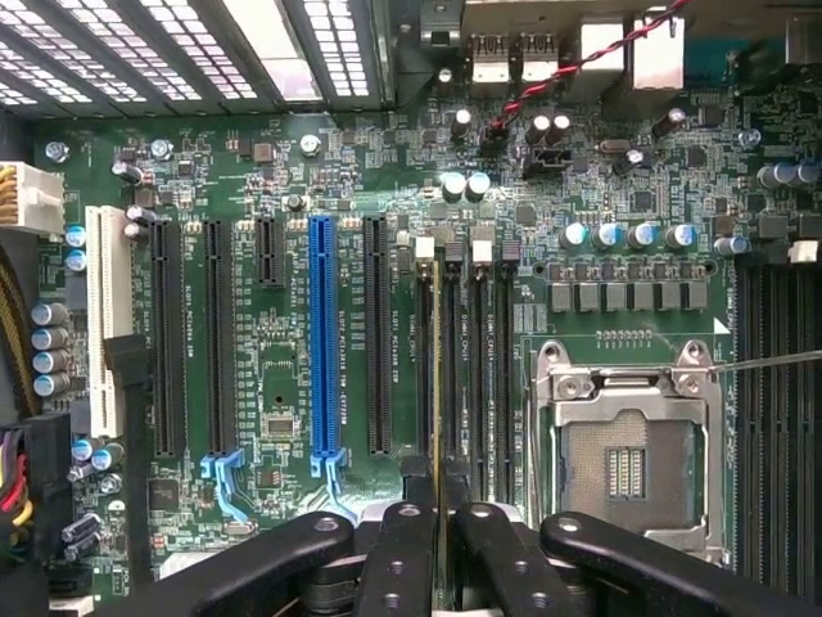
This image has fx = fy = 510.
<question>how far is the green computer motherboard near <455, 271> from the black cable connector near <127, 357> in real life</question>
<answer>12.2 cm</answer>
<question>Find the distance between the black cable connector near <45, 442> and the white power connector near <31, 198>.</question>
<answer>9.0 cm</answer>
